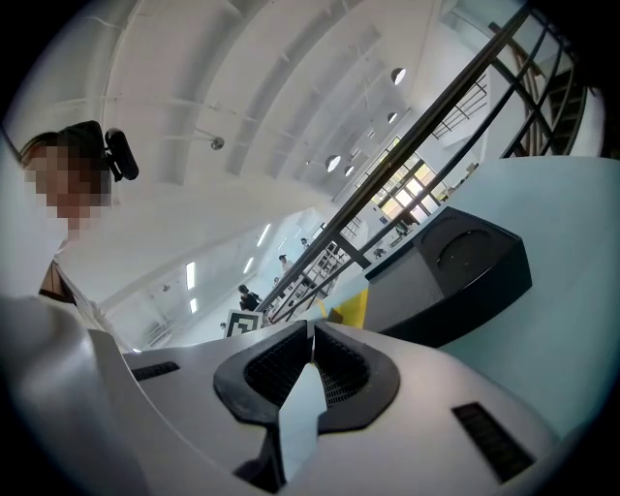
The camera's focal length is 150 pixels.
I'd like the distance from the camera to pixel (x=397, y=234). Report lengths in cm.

The depth is 698.6 centimetres.

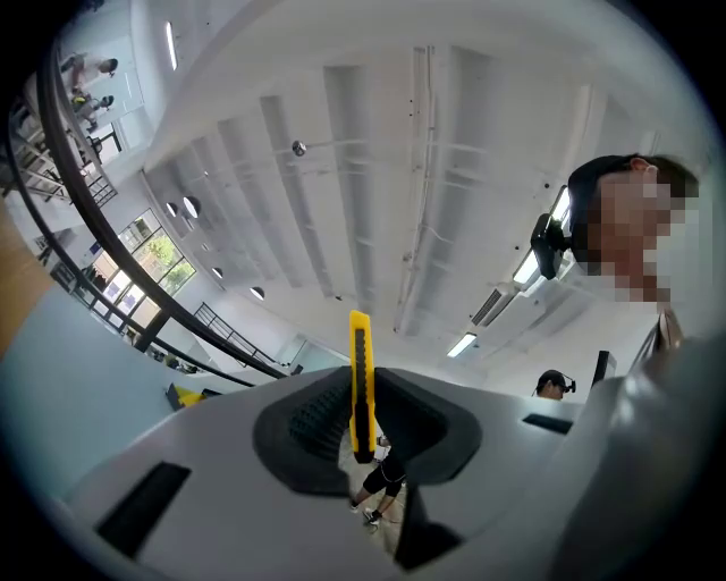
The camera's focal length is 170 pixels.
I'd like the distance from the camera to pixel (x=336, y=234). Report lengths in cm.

The depth is 364.7 centimetres.

